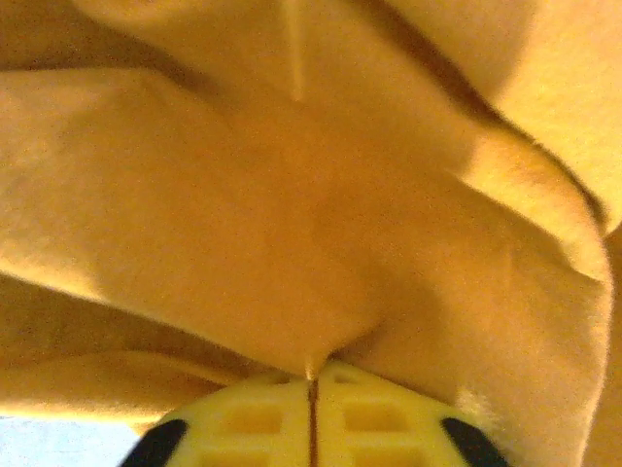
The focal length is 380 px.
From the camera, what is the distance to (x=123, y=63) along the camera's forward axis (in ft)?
0.236

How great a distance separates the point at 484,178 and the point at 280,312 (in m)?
0.045

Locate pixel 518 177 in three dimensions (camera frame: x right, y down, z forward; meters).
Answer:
(0.036, -0.010, 0.065)

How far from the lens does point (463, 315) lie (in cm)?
7.5

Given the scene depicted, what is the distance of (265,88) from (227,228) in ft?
0.090

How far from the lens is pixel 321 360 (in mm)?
76

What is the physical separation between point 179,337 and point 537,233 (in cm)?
7.3

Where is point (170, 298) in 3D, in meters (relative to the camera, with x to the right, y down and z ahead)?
(-0.024, 0.011, 0.066)

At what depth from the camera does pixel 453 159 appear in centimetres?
6.7

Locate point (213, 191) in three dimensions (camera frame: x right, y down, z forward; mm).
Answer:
(-18, -8, 74)

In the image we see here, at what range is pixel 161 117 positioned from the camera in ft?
0.235

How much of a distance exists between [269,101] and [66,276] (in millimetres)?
47

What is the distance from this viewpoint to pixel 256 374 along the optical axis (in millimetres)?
81

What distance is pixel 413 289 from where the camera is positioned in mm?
78

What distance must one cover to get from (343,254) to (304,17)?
0.145ft

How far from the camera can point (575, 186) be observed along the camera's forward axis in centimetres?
6.5

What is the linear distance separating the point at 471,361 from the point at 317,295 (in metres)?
0.032

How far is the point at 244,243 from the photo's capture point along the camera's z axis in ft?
0.243
